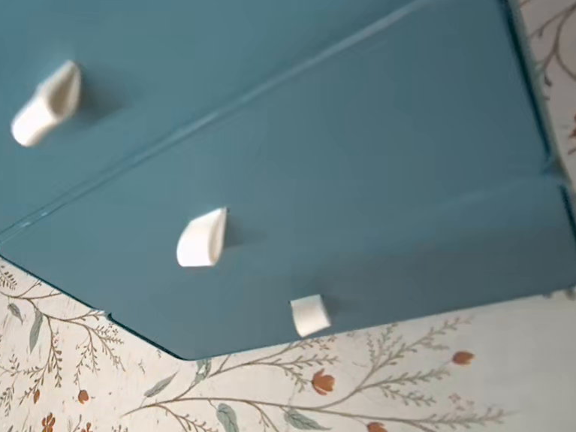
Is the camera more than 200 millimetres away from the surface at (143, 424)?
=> Yep
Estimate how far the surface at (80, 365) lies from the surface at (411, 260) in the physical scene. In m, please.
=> 0.262
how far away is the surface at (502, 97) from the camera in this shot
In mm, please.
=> 157
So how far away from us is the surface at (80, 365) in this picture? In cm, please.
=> 36.3
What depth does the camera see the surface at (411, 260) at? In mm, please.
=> 220
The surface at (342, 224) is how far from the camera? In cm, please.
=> 19.8
